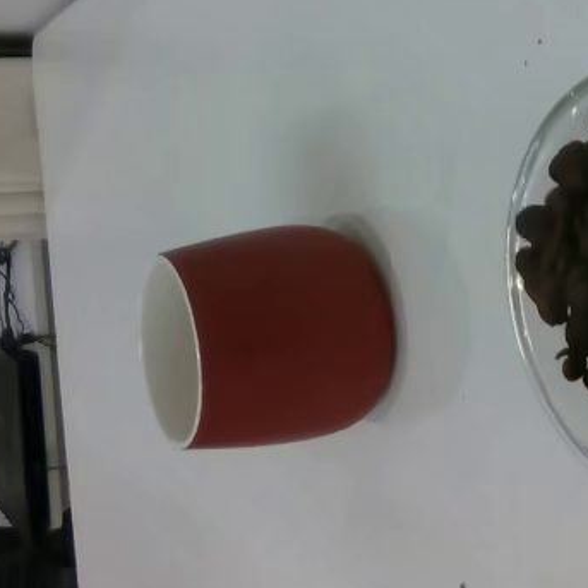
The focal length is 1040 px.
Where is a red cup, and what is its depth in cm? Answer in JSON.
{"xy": [264, 323], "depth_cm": 40.2}
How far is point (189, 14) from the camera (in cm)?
61.2
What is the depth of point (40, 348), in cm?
142.8
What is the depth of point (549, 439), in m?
0.354
